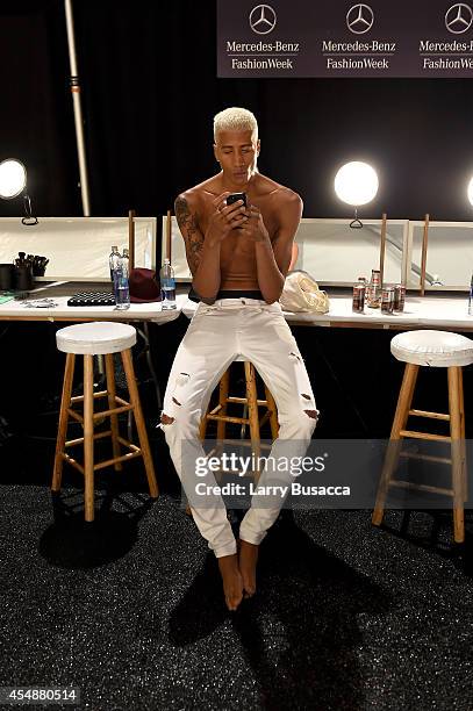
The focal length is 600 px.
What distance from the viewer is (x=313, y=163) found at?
144 inches

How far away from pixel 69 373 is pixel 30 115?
1.92 m

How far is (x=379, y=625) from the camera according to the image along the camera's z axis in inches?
79.0

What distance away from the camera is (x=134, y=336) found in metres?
2.76

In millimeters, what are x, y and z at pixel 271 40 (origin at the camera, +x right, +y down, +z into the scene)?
(202, -1825, 3459)

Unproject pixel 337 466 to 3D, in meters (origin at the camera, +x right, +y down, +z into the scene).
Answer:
(0.54, 0.59, 3.17)

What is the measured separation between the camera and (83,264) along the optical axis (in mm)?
3697

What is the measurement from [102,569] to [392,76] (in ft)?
10.1

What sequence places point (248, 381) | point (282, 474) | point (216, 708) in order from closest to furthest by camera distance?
point (216, 708) < point (282, 474) < point (248, 381)

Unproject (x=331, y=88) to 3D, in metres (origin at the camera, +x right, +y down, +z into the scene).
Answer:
(0.57, -1.58, 3.55)

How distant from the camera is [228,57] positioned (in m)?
3.51

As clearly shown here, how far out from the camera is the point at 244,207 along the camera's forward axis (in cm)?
230

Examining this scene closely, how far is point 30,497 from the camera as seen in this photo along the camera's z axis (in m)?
2.85

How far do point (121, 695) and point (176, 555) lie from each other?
0.68 m

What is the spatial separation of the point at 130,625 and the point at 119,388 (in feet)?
7.57

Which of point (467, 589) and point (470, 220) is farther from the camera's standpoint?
point (470, 220)

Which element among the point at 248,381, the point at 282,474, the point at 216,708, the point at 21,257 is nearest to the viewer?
the point at 216,708

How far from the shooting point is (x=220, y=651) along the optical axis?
1896 mm

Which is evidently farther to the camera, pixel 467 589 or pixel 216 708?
pixel 467 589

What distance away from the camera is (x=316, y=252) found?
3568 millimetres

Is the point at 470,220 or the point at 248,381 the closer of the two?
the point at 248,381

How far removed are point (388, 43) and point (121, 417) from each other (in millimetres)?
2744

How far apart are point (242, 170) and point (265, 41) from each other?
5.03 ft
